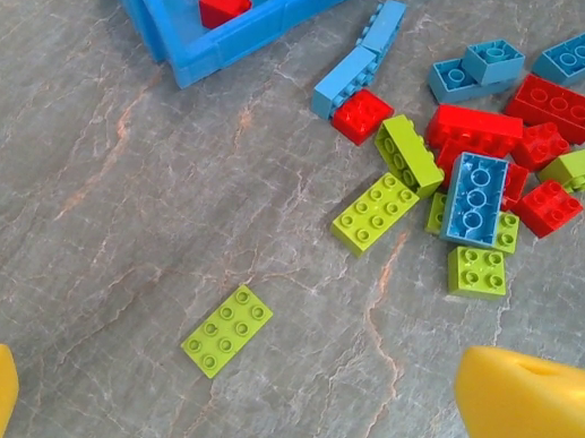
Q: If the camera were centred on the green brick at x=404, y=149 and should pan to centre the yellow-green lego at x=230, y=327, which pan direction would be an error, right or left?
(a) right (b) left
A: a
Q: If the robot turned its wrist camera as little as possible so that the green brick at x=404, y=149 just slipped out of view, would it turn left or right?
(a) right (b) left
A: b
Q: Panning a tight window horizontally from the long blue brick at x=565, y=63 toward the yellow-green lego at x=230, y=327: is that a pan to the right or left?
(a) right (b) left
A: b
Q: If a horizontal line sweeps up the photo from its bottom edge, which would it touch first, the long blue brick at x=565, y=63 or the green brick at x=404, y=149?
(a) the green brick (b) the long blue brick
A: a
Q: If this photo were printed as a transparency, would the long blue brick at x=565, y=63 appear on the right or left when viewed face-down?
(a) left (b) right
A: a
